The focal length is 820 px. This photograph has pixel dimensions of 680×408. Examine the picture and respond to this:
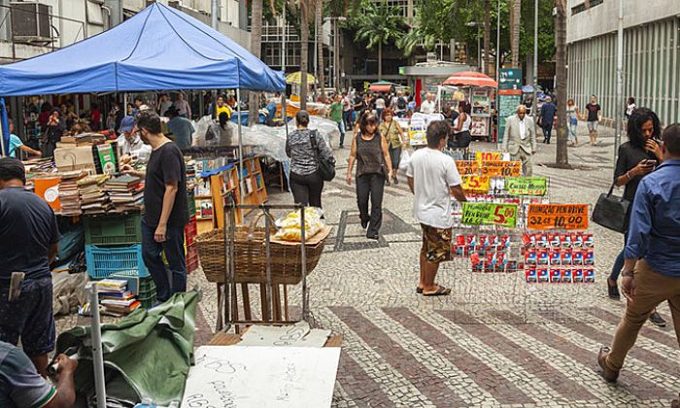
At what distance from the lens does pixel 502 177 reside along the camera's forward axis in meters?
9.84

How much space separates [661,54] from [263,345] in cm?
2841

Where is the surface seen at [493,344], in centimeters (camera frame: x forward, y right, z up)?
(688, 129, -118)

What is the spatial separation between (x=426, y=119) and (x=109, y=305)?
46.9 feet

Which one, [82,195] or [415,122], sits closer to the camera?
[82,195]

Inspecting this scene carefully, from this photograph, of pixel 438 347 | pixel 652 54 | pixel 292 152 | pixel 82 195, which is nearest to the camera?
pixel 438 347

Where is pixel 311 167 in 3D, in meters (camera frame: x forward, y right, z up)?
(10.58, -0.37, 0.47)

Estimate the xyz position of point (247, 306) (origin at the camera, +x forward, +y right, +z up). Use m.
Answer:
(6.47, -0.73, -0.81)

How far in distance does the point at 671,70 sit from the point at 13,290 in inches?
1092

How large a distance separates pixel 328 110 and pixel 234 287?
2558 centimetres

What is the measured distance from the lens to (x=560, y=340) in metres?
6.96

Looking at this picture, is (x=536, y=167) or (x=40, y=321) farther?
(x=536, y=167)

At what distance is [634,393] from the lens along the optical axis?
571 cm

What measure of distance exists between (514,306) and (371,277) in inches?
72.8

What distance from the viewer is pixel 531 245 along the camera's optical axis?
7.61 metres

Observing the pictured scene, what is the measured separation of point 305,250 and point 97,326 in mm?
3040

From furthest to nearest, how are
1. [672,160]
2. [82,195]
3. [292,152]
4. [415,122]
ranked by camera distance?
[415,122] > [292,152] > [82,195] > [672,160]

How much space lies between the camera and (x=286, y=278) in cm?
600

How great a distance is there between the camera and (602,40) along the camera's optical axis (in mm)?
41312

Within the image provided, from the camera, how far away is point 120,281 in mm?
7992

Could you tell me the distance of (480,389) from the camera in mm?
5867

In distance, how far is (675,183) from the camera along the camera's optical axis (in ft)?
17.0

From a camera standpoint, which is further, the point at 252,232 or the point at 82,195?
the point at 82,195
